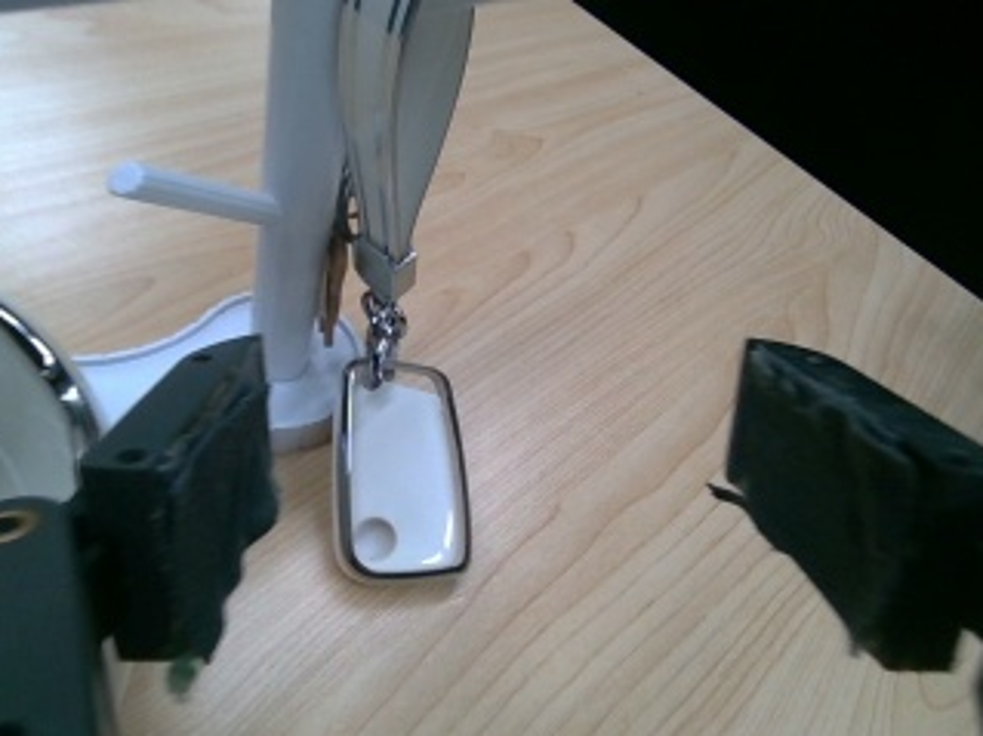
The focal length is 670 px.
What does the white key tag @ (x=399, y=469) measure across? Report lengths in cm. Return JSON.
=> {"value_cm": 3.9}
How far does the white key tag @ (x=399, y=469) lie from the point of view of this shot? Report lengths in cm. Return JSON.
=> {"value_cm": 20.3}
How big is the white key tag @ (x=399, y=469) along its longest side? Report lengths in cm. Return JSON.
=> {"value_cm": 6.8}
